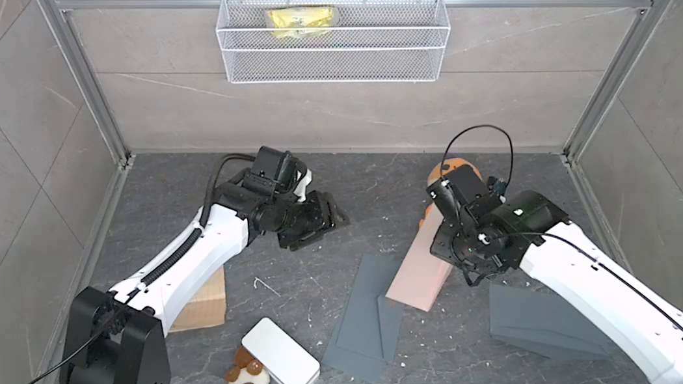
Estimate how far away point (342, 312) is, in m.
0.946
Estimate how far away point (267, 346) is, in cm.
85.6
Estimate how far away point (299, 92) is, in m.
1.150
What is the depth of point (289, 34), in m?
0.903
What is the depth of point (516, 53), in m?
1.058
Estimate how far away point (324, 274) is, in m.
1.004
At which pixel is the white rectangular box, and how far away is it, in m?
(287, 362), 0.834 m
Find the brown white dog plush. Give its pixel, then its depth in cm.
(249, 380), 82.9 cm
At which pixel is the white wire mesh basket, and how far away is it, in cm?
(274, 38), 90.7 cm
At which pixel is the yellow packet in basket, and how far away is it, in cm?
(289, 22), 85.5 cm
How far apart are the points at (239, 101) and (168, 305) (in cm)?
75.3
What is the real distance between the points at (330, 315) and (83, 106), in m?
0.747
